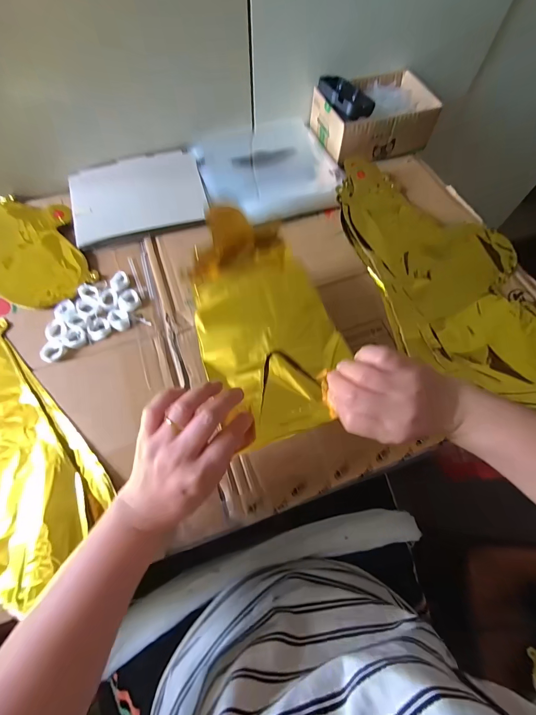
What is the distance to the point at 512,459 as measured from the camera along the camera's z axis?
0.280 meters

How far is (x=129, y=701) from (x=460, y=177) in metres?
1.730

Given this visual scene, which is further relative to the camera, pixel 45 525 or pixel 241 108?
pixel 241 108

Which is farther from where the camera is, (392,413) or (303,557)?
(303,557)

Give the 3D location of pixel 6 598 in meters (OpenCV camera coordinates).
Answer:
(-0.242, 0.223, 0.285)

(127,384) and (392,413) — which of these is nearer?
(392,413)

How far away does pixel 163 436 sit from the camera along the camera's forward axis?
25.0cm

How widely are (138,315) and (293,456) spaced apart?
27.6 centimetres

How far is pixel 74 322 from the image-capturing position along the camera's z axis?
40.9cm

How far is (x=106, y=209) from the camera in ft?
1.625

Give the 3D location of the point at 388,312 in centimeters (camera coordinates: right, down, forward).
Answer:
(16.6, -6.1, 42.3)

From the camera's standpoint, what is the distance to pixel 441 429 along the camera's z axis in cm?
26.9

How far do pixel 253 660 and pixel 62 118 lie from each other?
0.771 meters

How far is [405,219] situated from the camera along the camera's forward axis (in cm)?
48.7

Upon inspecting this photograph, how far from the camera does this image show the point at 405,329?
411 millimetres

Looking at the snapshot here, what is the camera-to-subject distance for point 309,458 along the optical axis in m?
0.353

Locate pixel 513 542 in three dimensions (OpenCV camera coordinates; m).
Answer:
(0.565, 0.426, 0.709)

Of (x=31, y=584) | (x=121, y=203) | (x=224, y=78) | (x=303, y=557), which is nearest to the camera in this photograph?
(x=31, y=584)

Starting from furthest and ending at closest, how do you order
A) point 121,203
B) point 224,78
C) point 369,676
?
point 224,78 > point 121,203 > point 369,676

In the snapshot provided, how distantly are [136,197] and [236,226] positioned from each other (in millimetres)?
299

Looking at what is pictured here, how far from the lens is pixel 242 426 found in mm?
278

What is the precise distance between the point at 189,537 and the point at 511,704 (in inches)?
11.10

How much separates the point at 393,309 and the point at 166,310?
12.33 inches
